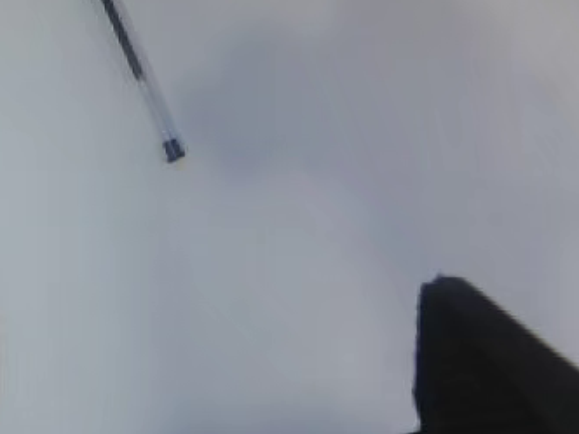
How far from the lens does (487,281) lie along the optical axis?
0.401 m

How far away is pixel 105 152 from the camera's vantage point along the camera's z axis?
0.363m

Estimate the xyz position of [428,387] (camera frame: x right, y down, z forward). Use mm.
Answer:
(18, 22, 121)

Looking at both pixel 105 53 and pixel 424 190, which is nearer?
pixel 105 53

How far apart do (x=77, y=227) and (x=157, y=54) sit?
84 millimetres

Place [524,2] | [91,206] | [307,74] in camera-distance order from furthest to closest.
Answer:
1. [524,2]
2. [307,74]
3. [91,206]

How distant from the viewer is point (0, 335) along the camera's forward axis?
34.4 cm

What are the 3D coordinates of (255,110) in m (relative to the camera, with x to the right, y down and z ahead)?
(-0.015, -0.047, 0.382)

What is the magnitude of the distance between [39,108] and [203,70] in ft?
0.245

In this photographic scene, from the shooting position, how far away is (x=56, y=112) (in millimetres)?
359

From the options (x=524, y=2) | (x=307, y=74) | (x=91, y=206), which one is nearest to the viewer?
(x=91, y=206)

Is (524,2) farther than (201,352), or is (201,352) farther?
(524,2)

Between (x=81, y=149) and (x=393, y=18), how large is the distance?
15.9 centimetres

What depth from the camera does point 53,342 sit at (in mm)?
349

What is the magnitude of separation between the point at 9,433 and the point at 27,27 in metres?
0.168

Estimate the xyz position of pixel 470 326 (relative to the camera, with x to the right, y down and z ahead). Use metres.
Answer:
(0.021, 0.012, 0.106)

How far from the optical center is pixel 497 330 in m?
0.106

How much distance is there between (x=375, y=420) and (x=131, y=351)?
10.7cm

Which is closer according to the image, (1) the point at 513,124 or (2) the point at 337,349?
(2) the point at 337,349

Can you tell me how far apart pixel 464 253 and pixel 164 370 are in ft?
0.469

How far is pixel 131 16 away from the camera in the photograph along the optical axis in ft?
1.222

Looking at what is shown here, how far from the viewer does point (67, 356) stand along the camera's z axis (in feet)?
1.147

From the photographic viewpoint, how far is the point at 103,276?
35.7cm
